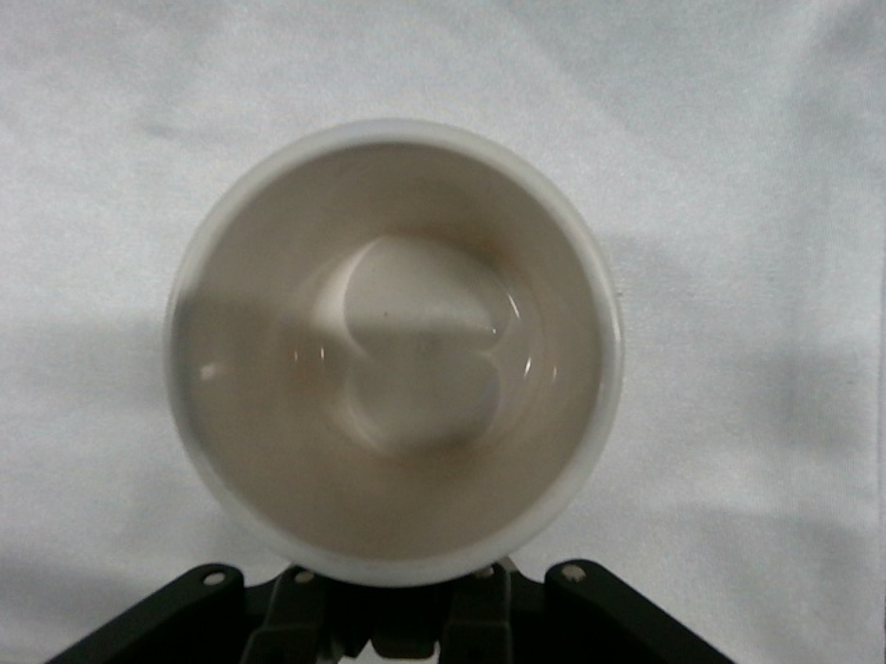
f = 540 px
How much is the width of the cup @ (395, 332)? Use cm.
~11.5 cm
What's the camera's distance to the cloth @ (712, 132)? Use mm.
~185 mm
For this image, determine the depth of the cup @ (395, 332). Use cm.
~17.4 cm
